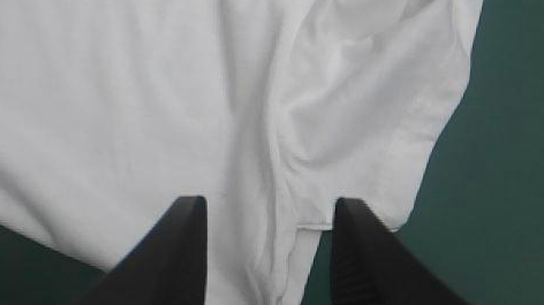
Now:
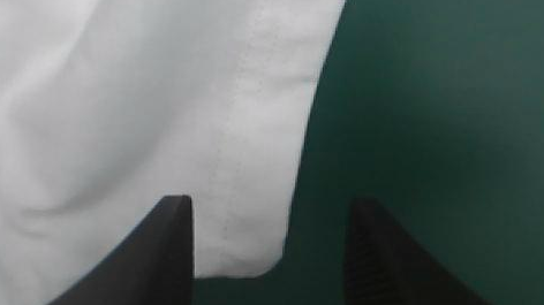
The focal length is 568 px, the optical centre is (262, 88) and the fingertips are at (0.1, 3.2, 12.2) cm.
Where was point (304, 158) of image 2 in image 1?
[423, 176]
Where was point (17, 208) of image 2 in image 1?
[291, 155]
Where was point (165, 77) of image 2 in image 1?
[367, 117]
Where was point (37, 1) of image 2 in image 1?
[321, 66]
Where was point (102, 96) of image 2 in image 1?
[342, 114]
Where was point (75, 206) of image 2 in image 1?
[313, 164]
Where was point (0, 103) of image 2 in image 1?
[287, 107]
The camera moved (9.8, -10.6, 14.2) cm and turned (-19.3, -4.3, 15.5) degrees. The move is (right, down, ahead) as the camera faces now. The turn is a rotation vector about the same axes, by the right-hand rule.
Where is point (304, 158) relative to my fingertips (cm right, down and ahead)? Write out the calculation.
Match in image 1: (423, 176)
Lens distortion: small
Corrected for the turn = (423, 176) rotated by (19.3, 4.3, -15.5) degrees = (465, -70)
Parallax in y = -70 - 158 = -228 px
Pixels from centre = -70 - 88 = -158 px
Depth = (focal length · move down - pixels from centre · move ahead) / parallax = (568 · (-10.6) - (-158) · 14.2) / (-228) = (-6020.8 - (-2243.6)) / (-228) = -3777.2 / (-228) = 16.6 cm
Right of the camera = (x - centre x) · depth / focal length = (304 - 262) · 16.6 / 568 = 1.2 cm
Down from the camera = (y - centre y) · depth / focal length = (158 - 88) · 16.6 / 568 = 2.0 cm
From the fingertips = (right, down, depth) - fingertips = (1.2, 2.0, 16.6) - (0.1, 3.2, 12.2) = (1.1, -1.2, 4.4) cm
Would closing now pinch that exact spot? no
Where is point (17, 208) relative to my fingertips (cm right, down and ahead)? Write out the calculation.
Match in image 1: (291, 155)
Lens distortion: small
Corrected for the turn = (291, 155) rotated by (19.3, 4.3, -15.5) degrees = (326, -53)
Parallax in x = 326 - 17 = 309 px
Pixels from centre = 326 - 262 = 64 px
Depth = (focal length · move right - pixels from centre · move ahead) / parallax = (568 · 9.8 - 64 · 14.2) / 309 = (5566.4 - 908.8) / 309 = 4657.6 / 309 = 15.1 cm
Right of the camera = (x - centre x) · depth / focal length = (17 - 262) · 15.1 / 568 = -6.5 cm
Down from the camera = (y - centre y) · depth / focal length = (208 - 88) · 15.1 / 568 = 3.2 cm
From the fingertips = (right, down, depth) - fingertips = (-6.5, 3.2, 15.1) - (0.1, 3.2, 12.2) = (-6.6, 0.0, 2.9) cm
Would closing now pinch that exact spot? no
